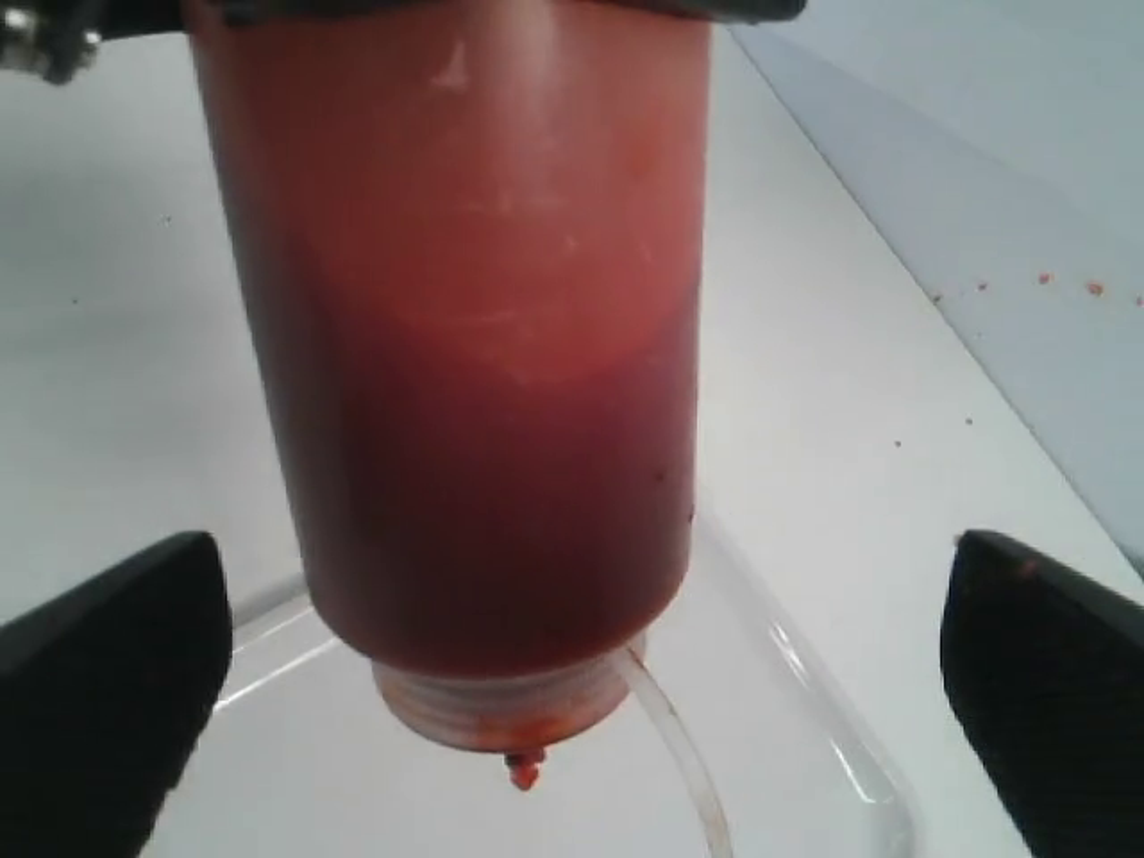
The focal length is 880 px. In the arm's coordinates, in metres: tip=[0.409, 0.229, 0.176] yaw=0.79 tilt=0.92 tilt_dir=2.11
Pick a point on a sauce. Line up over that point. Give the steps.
Sauce: at (501, 535)
Where the gripper would land: (369, 793)
Offset right in the picture: about -0.018 m, after correcting for the viewing angle (in raw pixels, the point is right of the landing spot)
Offset up in the picture: about 0.003 m
Picture right, in the arm's axes = (cos(yaw), sin(yaw)) = (cos(0.79), sin(0.79)) = (0.704, 0.710)
Picture up, in the arm's axes = (-sin(yaw), cos(yaw)) = (-0.710, 0.704)
Move = offset right * picture right + offset up * picture up = -0.018 * (0.704, 0.710) + 0.003 * (-0.710, 0.704) = (-0.015, -0.011) m
Goal = tip + move = (0.409, 0.229) + (-0.015, -0.011) = (0.394, 0.218) m
Length of the move = sqrt((-0.015)^2 + (-0.011)^2) = 0.019 m
Lined up before the move (within 0.02 m)? 0.019 < 0.02, so yes
